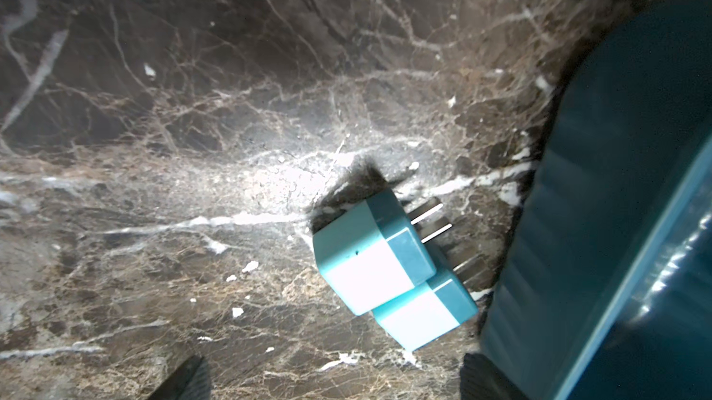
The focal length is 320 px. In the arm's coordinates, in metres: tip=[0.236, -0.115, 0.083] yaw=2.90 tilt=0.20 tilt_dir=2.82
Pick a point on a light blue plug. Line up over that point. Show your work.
Light blue plug: pixel (374, 261)
Spot straight below the gripper: (303, 229)
Error right in the picture ~ 0.027 m
Error up in the picture ~ -0.002 m
Picture right, in the arm's axes = (cos(yaw), sin(yaw)) = (cos(2.90), sin(2.90)) = (-0.971, 0.239)
Picture up, in the arm's axes = (-sin(yaw), cos(yaw)) = (-0.239, -0.971)
Move = error right * picture right + error up * picture up = 0.027 * (-0.971, 0.239) + (-0.002) * (-0.239, -0.971) = (-0.026, 0.008) m
New position = tip + move = (0.236, -0.115) + (-0.026, 0.008) = (0.210, -0.107) m
Distance to move = sqrt((-0.026)**2 + 0.008**2) = 0.027 m
Already lined up (within 0.02 m)? 0.027 >= 0.02, so no
